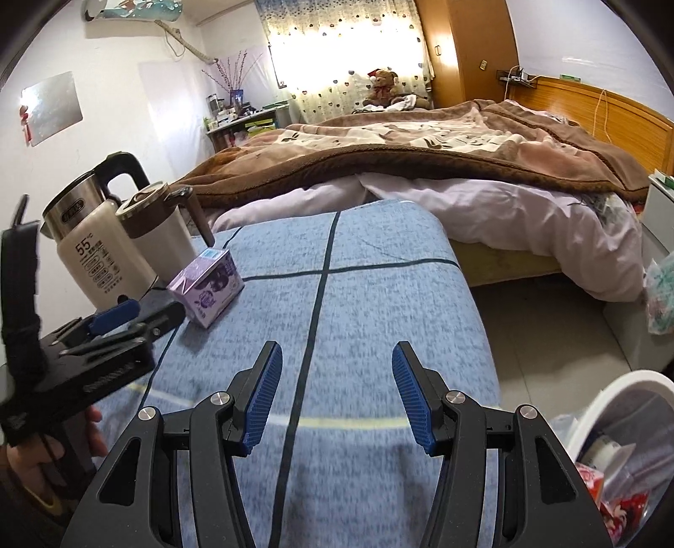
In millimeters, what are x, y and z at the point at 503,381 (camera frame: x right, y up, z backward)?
(459, -265, -562)

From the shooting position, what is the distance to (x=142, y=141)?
118.8 cm

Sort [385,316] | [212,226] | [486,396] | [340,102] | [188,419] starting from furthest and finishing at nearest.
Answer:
1. [340,102]
2. [212,226]
3. [385,316]
4. [486,396]
5. [188,419]

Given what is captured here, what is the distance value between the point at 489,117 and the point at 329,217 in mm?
1467

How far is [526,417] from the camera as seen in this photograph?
0.192 feet

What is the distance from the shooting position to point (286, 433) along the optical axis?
0.15 metres

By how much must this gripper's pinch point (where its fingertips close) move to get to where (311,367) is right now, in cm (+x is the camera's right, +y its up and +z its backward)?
(-1.8, -2.6, -5.8)

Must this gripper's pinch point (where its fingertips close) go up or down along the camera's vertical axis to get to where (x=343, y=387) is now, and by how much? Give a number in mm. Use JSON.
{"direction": "down", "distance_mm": 35}

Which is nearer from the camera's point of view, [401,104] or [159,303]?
[159,303]

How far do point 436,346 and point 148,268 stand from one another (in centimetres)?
42.0

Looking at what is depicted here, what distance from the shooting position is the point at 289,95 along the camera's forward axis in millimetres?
2030

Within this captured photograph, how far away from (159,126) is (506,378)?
7.830 ft

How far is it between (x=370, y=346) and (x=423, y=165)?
427mm

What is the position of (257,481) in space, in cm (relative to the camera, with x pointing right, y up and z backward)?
(-5.0, -12.8, -12.7)

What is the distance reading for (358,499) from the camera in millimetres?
111

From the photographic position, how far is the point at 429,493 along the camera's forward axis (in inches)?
4.12

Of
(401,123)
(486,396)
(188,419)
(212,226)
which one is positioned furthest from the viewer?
(401,123)

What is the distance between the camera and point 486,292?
0.66m

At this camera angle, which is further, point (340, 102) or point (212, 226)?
point (340, 102)

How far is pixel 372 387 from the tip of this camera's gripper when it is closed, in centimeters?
5.5

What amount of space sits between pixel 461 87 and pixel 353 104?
112.1 centimetres

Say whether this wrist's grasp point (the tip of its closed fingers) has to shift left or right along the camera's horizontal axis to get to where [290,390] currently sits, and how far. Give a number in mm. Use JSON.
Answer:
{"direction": "left", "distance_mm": 34}

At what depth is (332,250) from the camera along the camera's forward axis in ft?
0.97

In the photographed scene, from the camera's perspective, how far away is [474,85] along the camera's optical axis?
1244mm

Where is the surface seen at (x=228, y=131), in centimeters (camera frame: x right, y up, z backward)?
(-100.6, 144.7, -200.5)

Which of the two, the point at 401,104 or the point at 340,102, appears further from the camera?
the point at 340,102

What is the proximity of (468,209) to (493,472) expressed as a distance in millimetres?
450
